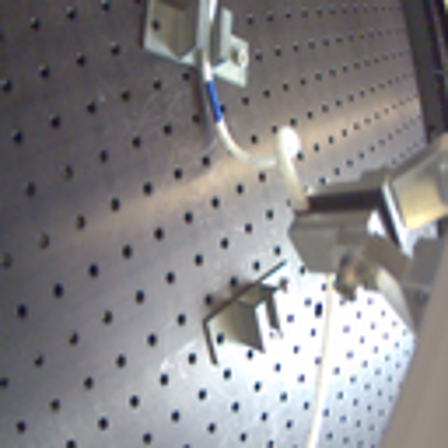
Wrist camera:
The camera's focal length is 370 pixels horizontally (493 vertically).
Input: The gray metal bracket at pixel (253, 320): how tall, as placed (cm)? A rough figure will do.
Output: Its top is 3 cm up.
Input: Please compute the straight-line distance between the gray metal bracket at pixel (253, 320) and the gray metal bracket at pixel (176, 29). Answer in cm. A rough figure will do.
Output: ~17 cm
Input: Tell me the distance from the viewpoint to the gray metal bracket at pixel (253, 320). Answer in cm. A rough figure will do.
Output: The gray metal bracket at pixel (253, 320) sits about 27 cm away.
